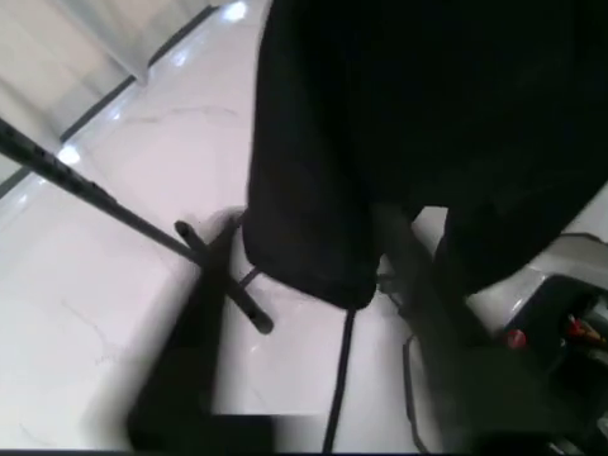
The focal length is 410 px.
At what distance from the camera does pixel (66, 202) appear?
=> about 128.8 cm
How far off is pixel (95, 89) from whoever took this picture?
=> about 134.9 cm
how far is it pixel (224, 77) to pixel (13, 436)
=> about 120.3 cm
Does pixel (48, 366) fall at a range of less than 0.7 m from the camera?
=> no
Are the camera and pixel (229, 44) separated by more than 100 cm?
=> yes
